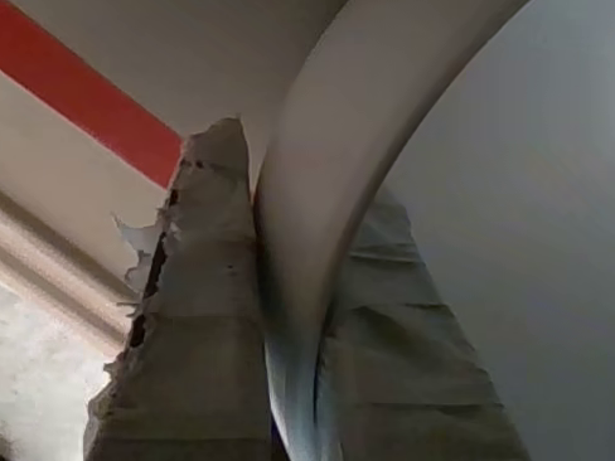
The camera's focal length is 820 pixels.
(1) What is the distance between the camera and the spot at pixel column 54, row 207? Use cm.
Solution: approximately 24.4 cm
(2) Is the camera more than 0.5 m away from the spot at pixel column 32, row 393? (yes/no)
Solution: yes
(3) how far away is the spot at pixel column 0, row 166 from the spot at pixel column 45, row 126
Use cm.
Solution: approximately 1.8 cm
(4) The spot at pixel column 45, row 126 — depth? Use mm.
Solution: approximately 234 mm
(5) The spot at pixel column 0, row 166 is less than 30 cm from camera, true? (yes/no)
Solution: yes
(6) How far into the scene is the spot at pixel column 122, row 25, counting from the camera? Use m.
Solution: approximately 0.134 m
